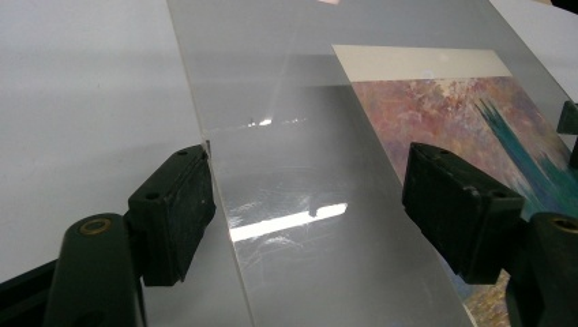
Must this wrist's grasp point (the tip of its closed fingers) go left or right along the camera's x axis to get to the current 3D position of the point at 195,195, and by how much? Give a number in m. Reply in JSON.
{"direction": "left", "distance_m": 0.036}

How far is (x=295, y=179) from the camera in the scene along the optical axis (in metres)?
0.14

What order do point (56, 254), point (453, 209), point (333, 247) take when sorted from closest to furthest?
point (453, 209) → point (56, 254) → point (333, 247)

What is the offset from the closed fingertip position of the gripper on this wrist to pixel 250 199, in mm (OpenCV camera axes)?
(-27, 13, 15)

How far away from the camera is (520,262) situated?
64mm

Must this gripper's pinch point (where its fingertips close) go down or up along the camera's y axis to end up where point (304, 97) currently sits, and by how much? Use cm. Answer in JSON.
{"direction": "up", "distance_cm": 3.7}

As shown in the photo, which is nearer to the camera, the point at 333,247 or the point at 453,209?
the point at 453,209

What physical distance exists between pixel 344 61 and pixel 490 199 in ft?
0.30

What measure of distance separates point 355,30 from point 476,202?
0.489ft

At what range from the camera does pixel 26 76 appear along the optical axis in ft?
0.35

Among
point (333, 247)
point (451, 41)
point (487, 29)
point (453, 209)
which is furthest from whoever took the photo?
point (487, 29)

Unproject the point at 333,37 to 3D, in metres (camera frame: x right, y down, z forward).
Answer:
(0.026, -0.075, 0.175)

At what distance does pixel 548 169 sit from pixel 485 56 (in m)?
0.08

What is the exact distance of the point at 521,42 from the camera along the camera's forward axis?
0.27 m

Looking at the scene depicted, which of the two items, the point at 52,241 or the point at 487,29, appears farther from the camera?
the point at 487,29

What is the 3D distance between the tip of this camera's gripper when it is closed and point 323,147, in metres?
0.04

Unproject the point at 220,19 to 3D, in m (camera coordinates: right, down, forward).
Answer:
(-0.034, -0.072, 0.147)

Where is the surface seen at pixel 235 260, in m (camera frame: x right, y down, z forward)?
(-0.021, 0.038, 0.117)

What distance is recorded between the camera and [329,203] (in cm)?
14.0

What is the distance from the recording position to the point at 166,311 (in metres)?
0.10

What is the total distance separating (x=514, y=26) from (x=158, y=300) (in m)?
0.35

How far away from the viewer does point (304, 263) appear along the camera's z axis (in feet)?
0.41

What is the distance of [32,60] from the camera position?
108mm

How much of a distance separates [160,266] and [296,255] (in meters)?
0.07

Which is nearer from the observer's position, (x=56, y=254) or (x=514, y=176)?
(x=56, y=254)

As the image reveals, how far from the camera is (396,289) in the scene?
119mm

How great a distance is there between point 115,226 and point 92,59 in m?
0.09
